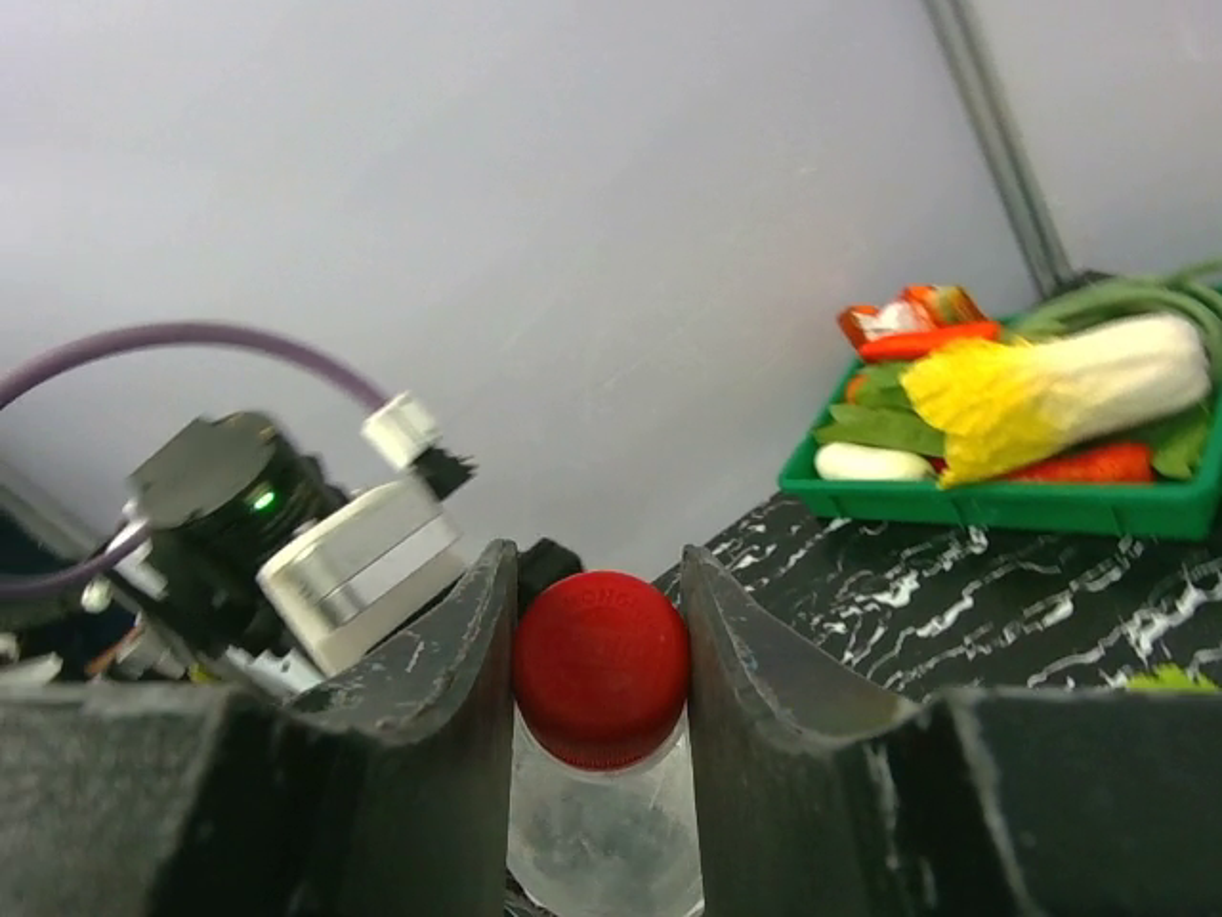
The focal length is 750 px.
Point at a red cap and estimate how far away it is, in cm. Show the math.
Position in the image: (600, 644)
Edges: (601, 572), (601, 768)
Apparent span = 768 − 572 = 196 px
True span ≈ 3.1 cm
Depth = focal length × true span ÷ apparent span = 750 × 3.1 ÷ 196 = 11.9 cm
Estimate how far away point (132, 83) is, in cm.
64.1
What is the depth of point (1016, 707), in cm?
3.4
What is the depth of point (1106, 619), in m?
0.529
